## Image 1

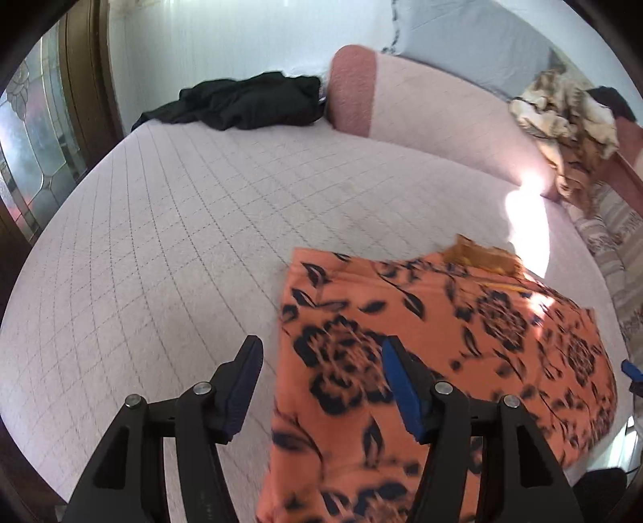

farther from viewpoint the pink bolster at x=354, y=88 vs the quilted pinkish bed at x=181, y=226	The pink bolster
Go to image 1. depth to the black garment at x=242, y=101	0.36 m
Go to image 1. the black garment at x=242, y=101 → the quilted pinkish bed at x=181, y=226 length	0.29 m
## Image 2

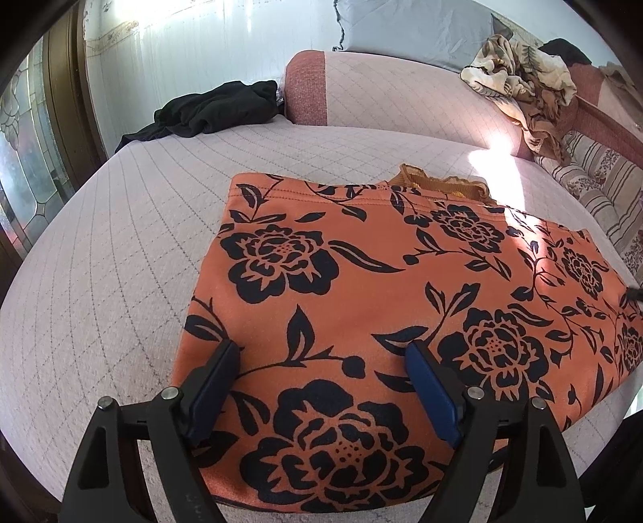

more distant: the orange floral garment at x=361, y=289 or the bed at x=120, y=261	The bed
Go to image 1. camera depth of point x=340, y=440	0.13 m
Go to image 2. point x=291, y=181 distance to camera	0.21 m
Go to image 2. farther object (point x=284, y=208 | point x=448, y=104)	Point x=448, y=104
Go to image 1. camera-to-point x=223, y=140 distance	0.37 m
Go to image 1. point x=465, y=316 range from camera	0.20 m
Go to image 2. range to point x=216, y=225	0.22 m
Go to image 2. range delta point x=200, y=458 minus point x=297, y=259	-0.08 m
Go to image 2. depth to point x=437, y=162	0.37 m
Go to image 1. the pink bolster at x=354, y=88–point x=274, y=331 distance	0.52 m
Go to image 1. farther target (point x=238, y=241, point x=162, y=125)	Point x=162, y=125
